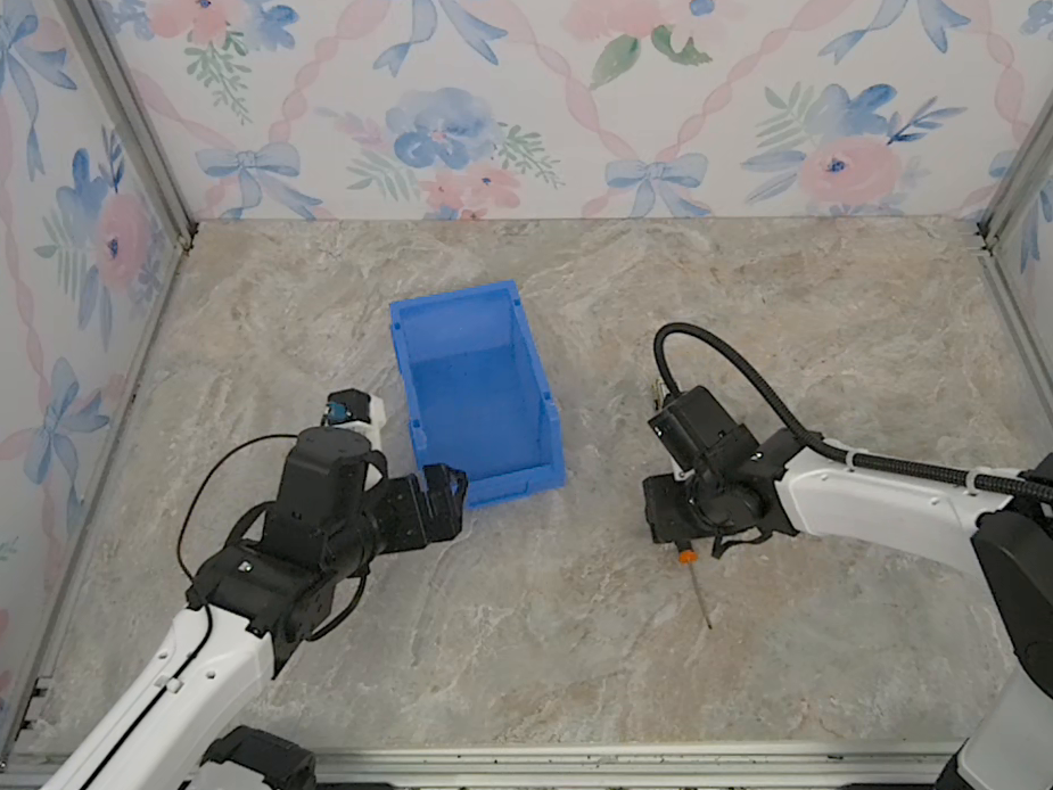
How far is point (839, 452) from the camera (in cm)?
62.8
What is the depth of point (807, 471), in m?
0.642
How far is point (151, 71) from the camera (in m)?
1.061
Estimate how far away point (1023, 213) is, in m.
1.200
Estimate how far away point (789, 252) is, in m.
1.201
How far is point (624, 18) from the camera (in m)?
1.014
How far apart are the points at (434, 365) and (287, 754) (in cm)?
47.9
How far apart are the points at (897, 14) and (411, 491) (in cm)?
78.9
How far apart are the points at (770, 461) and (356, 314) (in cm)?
63.0
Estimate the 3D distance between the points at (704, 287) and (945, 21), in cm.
43.1
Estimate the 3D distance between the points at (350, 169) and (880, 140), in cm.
72.9
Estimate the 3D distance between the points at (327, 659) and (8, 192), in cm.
57.3
